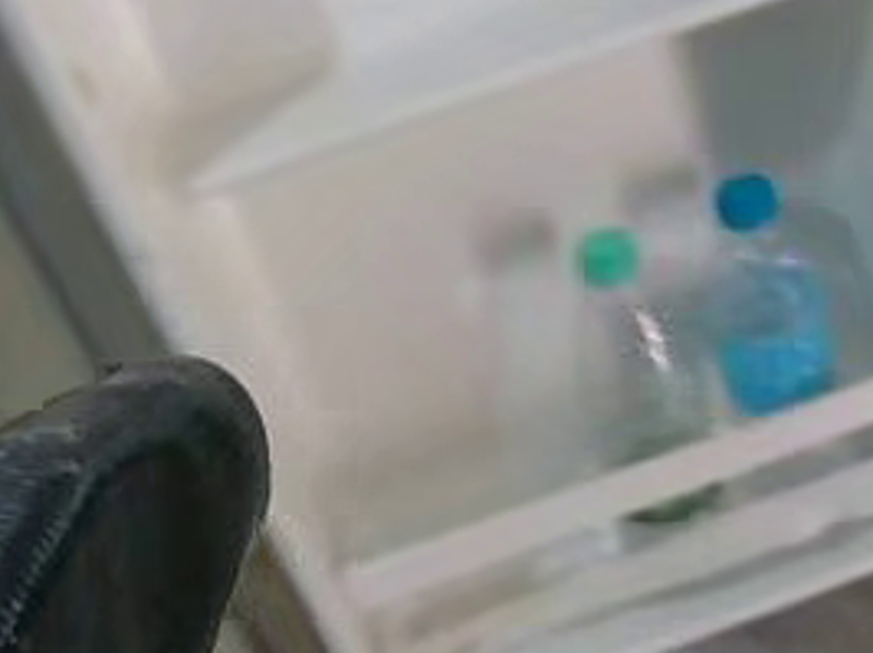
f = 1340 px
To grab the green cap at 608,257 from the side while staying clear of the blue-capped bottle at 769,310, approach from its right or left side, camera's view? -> left
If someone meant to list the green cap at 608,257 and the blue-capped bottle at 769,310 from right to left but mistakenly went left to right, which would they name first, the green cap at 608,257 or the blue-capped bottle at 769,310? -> the green cap
